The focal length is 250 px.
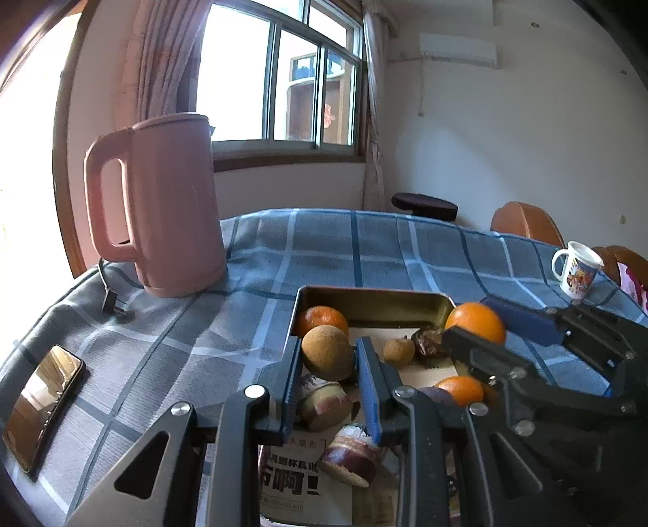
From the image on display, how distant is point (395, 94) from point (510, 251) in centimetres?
252.9

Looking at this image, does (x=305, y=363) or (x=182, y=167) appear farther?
(x=182, y=167)

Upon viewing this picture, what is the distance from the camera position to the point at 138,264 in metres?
0.26

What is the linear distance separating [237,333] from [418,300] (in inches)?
7.18

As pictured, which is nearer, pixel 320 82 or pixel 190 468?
pixel 190 468

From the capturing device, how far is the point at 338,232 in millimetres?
400

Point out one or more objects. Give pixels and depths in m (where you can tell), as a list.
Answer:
- small brown fruit [399,351]: 0.194 m
- printed mug [577,276]
- dark fruit [429,341]: 0.203 m
- phone [43,405]
- pink kettle [162,203]: 0.236 m
- round brown fruit [327,352]: 0.105 m

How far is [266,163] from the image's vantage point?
126.9 cm

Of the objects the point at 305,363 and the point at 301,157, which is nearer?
the point at 305,363

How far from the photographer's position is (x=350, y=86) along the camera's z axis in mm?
1819

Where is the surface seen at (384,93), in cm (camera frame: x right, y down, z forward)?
(62.5, -199.6, 206.7)

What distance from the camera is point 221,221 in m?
0.43

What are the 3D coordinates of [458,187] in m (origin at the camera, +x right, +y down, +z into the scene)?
(1.341, -0.931, 2.145)

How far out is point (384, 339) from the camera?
232 millimetres

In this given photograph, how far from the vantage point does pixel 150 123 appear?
18.2 cm

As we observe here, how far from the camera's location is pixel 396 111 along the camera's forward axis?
2123 millimetres

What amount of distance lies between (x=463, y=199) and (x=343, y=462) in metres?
2.65

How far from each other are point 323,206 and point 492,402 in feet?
6.20
